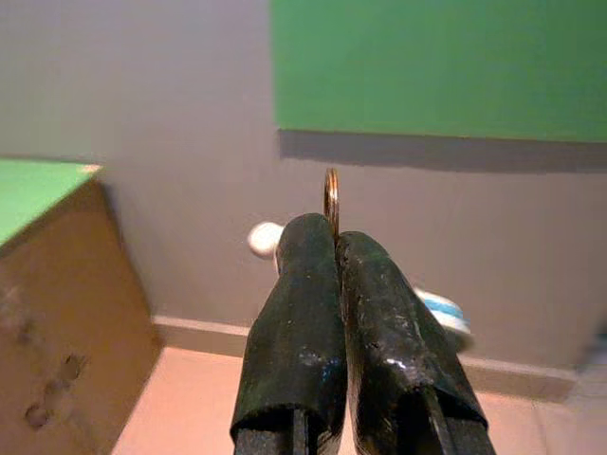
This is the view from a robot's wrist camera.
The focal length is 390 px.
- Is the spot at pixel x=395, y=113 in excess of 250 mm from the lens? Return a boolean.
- true
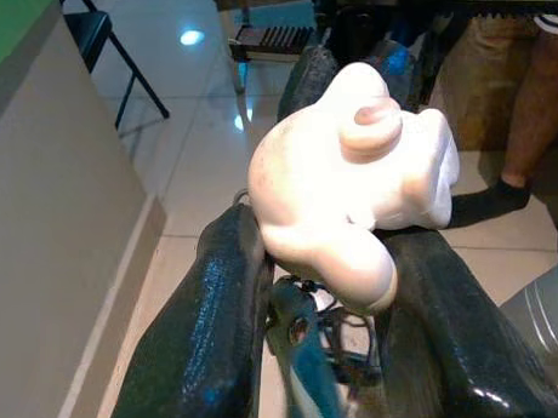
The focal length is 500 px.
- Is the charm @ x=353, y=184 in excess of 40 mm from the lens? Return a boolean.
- true
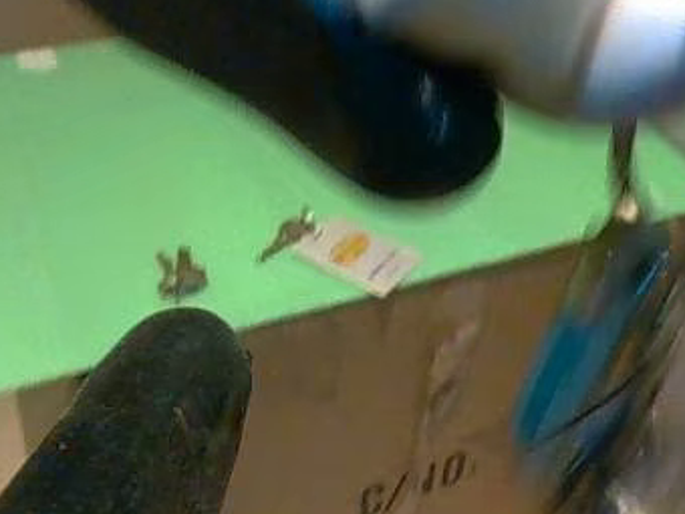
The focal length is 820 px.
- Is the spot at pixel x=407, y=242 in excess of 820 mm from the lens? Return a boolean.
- false
